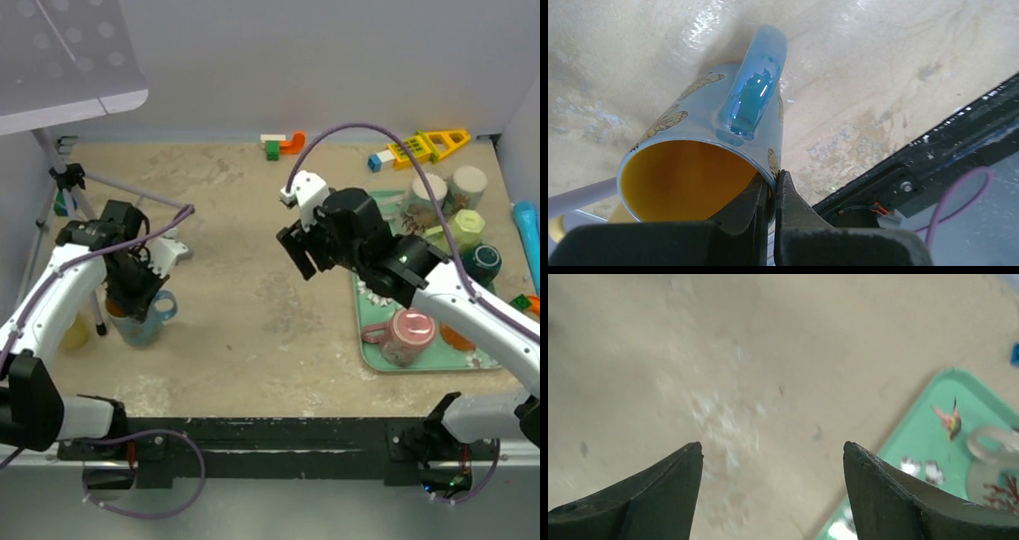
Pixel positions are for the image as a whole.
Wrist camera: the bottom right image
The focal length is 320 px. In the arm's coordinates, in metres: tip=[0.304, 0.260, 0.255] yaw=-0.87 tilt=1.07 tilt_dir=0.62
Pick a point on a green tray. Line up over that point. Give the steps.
Green tray: at (913, 442)
Going straight down, the gripper lands at: (743, 483)
Error right in the picture ≈ 0.216 m
Error up in the picture ≈ 0.050 m
Picture right, in the arm's axes = (cos(yaw), sin(yaw)) = (cos(-0.87), sin(-0.87)) = (0.645, -0.764)
Picture up, in the arm's axes = (-sin(yaw), cos(yaw)) = (0.764, 0.645)
Move = error right × picture right + error up × picture up = 0.216 × (0.645, -0.764) + 0.050 × (0.764, 0.645) = (0.178, -0.133) m
Goal = tip + move = (0.304, 0.260) + (0.178, -0.133) = (0.482, 0.127) m
Distance to move = √(0.178² + (-0.133)²) = 0.222 m
Lined up before the move (within 0.02 m)? 0.222 ≥ 0.02, so no
